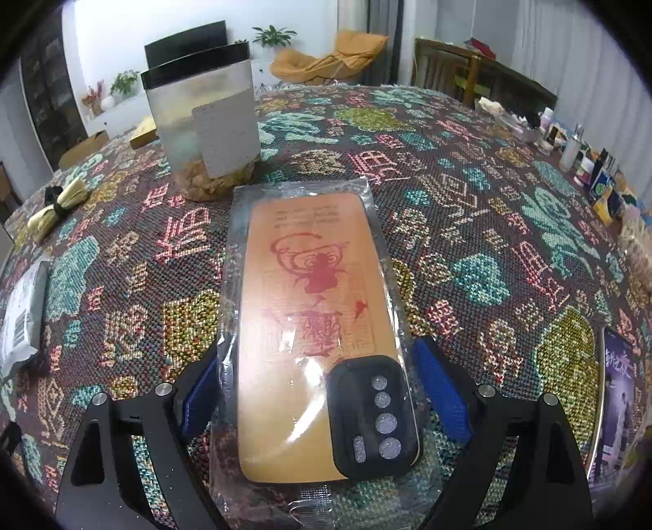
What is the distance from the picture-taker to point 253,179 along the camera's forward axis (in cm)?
20.4

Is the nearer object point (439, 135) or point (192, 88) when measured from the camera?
point (192, 88)

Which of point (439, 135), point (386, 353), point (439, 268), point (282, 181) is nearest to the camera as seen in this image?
point (386, 353)

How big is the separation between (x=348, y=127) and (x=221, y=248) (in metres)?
0.22

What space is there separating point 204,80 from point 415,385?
21.2 centimetres

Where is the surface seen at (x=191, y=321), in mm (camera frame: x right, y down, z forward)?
(-74, 29, 126)

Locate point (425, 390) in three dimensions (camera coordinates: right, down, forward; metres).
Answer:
(0.043, 0.051, 0.091)

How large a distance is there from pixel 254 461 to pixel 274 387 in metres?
0.03

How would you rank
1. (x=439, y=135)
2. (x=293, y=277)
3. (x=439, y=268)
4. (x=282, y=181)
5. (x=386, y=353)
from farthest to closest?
1. (x=439, y=135)
2. (x=282, y=181)
3. (x=439, y=268)
4. (x=293, y=277)
5. (x=386, y=353)

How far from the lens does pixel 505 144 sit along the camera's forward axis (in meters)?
0.29

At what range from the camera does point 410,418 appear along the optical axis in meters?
0.08

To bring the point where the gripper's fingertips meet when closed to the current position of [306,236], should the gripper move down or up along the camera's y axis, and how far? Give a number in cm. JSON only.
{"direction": "up", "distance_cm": 5.6}

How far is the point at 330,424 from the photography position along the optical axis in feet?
0.28

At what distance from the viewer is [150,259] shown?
15.2 cm

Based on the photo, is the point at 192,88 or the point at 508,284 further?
the point at 508,284

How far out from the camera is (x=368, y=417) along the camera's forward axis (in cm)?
8.5

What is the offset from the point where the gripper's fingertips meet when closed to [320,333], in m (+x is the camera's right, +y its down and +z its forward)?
(-0.002, -0.009, -0.020)

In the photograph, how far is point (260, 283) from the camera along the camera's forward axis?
126 mm

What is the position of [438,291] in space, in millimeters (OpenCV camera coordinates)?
(69, 13, 139)

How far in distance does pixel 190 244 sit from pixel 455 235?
19.1cm

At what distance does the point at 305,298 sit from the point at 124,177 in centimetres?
30.4

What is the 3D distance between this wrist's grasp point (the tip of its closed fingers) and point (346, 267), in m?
0.04

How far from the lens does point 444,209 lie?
0.18 metres

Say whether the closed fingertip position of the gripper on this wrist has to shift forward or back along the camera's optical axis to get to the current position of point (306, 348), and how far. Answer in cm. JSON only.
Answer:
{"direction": "back", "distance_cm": 2.5}

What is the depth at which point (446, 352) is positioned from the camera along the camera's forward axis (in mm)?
115

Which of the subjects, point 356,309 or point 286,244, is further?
point 286,244

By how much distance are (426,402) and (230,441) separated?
0.09m
